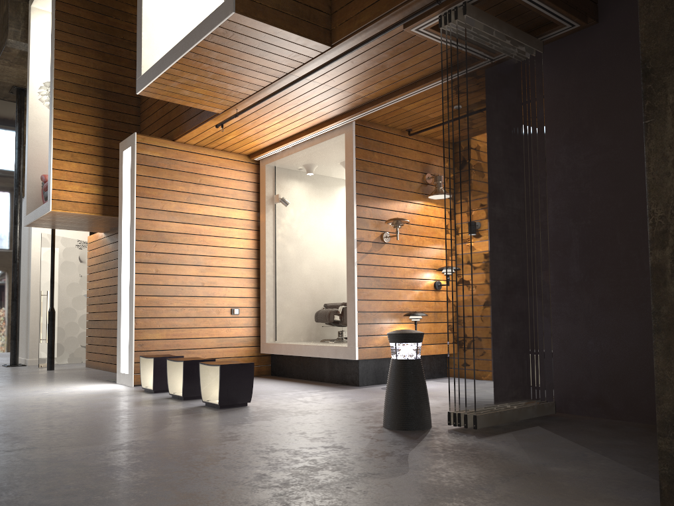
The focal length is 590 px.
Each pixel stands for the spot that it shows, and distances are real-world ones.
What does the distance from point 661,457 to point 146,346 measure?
19.7ft

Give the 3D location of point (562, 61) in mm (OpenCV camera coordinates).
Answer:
(1855, -1569, 4908)

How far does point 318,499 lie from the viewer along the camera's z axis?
2.48m

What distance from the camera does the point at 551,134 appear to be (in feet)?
16.2

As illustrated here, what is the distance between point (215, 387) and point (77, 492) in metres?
2.81

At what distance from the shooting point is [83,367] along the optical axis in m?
9.93

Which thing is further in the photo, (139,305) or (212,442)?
(139,305)

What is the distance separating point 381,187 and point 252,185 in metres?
2.14

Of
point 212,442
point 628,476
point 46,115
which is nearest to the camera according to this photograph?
point 628,476

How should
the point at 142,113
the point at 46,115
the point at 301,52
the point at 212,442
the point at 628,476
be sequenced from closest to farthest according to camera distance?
the point at 628,476 < the point at 212,442 < the point at 301,52 < the point at 142,113 < the point at 46,115

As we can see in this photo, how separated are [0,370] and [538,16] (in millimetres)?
9412

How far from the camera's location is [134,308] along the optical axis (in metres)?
7.02

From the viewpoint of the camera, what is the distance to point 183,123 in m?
7.35

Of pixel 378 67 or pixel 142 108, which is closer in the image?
pixel 378 67

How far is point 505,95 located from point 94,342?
7.93 meters

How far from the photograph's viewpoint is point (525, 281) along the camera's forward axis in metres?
4.40

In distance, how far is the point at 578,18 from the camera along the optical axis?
4500mm

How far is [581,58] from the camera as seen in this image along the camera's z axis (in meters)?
4.78

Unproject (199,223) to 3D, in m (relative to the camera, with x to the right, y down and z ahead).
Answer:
(-1.80, -0.39, 7.67)

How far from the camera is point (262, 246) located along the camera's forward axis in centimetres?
814

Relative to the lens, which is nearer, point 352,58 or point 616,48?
point 616,48

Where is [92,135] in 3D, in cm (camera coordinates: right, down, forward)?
(-334, -160, 811)

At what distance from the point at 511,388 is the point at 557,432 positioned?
43 centimetres
